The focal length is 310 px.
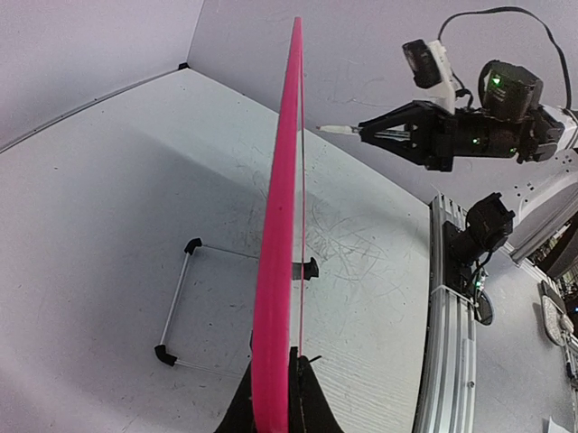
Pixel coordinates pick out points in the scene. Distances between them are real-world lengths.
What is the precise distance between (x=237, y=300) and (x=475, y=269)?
48.8 centimetres

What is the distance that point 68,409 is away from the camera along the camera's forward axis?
19.5 cm

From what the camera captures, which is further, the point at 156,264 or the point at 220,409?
the point at 156,264

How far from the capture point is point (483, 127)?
0.980 ft

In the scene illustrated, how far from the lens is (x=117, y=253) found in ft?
1.078

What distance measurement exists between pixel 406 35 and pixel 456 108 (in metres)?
0.325

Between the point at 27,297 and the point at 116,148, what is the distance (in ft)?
0.902

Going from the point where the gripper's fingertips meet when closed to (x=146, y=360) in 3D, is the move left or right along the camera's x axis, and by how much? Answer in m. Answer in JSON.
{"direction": "left", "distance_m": 0.135}

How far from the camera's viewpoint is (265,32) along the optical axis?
24.88 inches

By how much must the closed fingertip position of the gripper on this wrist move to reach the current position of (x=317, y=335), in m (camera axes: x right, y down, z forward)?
(0.044, 0.101, 0.262)

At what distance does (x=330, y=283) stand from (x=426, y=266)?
9.06 inches

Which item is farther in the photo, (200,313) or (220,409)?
(200,313)

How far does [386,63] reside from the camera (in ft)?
1.895

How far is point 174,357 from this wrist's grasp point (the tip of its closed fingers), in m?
0.230

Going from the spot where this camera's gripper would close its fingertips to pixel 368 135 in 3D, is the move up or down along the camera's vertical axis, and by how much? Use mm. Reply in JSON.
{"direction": "up", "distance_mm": 140}

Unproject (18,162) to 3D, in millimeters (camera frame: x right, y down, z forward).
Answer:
(-397, -73, 343)

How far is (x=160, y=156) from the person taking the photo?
0.464 metres

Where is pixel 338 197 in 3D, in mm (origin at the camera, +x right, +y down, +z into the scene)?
(105, -26, 563)

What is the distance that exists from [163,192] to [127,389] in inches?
10.57

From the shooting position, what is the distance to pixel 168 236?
0.373m

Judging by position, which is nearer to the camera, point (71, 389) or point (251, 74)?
point (71, 389)

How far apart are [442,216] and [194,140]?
1.826 feet

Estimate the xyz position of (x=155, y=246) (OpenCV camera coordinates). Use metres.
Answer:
(-0.155, 0.044, 0.356)

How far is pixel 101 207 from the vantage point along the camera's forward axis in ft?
1.179

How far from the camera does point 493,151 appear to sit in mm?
306

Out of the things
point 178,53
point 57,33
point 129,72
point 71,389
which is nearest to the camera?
point 71,389

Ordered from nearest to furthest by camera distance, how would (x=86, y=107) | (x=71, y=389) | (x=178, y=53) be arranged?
(x=71, y=389), (x=86, y=107), (x=178, y=53)
